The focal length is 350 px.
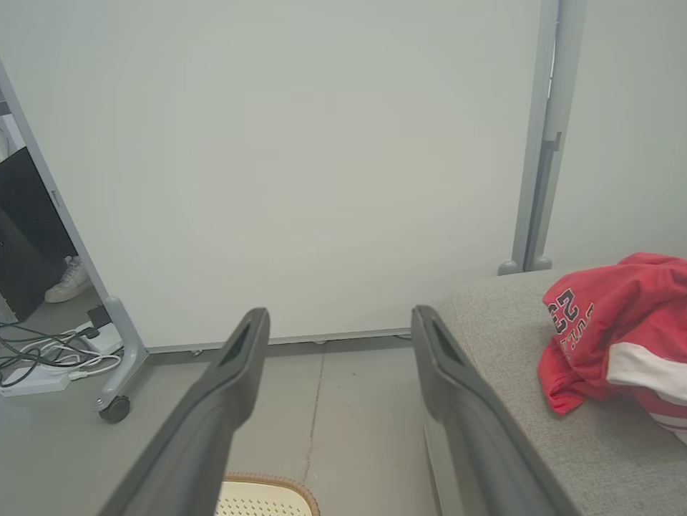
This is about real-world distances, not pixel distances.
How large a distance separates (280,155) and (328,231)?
0.185 metres

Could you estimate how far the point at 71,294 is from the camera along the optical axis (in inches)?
57.35

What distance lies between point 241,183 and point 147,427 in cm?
60.1

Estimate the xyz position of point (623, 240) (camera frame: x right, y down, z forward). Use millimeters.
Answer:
(626, -39, 785)

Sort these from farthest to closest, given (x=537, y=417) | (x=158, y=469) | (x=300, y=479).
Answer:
(x=300, y=479) > (x=537, y=417) > (x=158, y=469)

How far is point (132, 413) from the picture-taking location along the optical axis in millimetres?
816

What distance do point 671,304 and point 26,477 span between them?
3.603 ft

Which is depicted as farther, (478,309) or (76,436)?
(76,436)

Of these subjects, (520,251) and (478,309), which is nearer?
(478,309)

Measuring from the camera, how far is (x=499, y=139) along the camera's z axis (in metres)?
0.699

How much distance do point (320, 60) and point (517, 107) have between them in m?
0.371

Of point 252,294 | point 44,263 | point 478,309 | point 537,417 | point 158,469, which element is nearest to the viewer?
point 158,469

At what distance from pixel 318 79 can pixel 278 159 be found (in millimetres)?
162

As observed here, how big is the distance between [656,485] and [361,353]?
0.736 meters

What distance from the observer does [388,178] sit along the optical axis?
73.1 cm

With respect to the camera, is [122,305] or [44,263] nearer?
[122,305]

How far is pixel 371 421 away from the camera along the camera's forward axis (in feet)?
2.393

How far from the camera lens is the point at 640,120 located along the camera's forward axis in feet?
2.221

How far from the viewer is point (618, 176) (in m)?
0.725

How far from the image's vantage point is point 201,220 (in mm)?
768

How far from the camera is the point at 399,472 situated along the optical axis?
2.030 feet

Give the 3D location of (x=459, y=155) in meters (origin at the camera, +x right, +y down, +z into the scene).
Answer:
(0.228, -0.202, 0.712)

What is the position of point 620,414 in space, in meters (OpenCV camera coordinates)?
(0.228, 0.129, 0.277)
